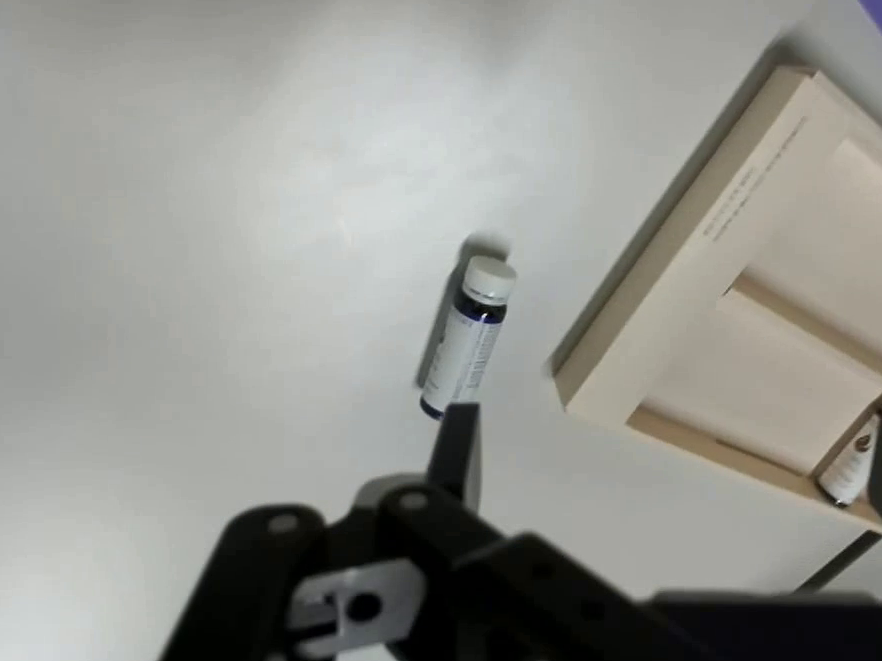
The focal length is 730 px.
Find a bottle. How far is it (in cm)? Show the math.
Position in the image: (475, 314)
Edges: (443, 330), (492, 348)
Apparent size = sqrt((492 - 443)**2 + (348 - 330)**2) = 52 px
Actual size ~ 2.4 cm
Distance from the camera = focal length * actual size / apparent size = 730 * 2.4 / 52 = 33.7 cm
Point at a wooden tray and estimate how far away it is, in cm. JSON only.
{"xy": [822, 279], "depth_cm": 39.8}
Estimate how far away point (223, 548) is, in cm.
10.1
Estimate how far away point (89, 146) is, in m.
0.269
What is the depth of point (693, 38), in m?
0.309
